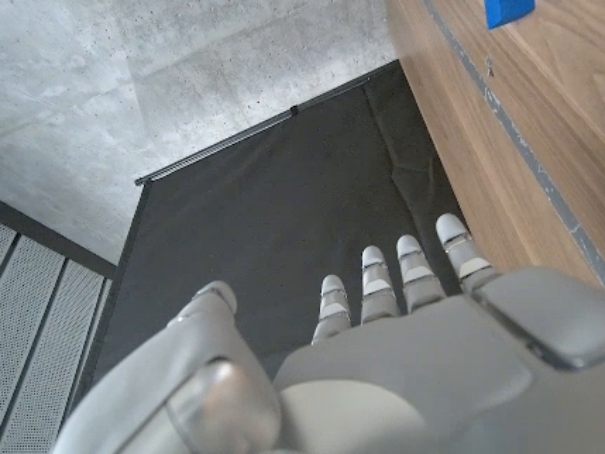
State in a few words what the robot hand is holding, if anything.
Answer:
Nothing, it's empty
Give me the difference in range between point (100, 296) and point (481, 210), the first being farther. (in cm)
Answer:
107.5 cm
Compute the depth of the blue block at (506, 2) in camera coordinates. (in cm)
Answer:
22.4 cm
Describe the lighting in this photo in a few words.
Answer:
Soft, even indoor lighting
Along the viewing direction, how far away is point (83, 150) (cm)?
Answer:
113.8 cm
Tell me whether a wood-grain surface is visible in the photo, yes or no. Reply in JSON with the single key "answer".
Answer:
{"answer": "yes"}
How far is point (141, 100) from the blue block at (506, 2) (cm)?
Answer:
103.7 cm
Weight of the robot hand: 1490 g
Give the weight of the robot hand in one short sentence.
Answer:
The robot hand weighs 1490 g.
